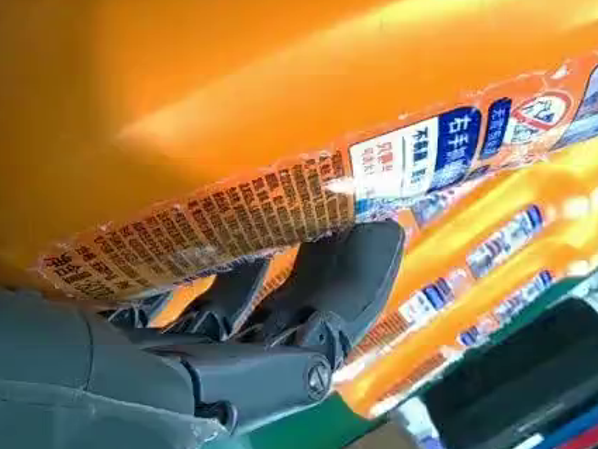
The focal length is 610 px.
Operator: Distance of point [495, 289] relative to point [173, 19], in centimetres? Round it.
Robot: 39 cm.
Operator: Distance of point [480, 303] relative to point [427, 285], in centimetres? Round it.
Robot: 10 cm.
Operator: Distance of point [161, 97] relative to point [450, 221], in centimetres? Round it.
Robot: 27 cm.
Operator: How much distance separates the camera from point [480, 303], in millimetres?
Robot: 450 mm.
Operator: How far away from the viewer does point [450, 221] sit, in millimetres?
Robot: 348 mm.
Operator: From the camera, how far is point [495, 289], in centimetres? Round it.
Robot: 45 cm.
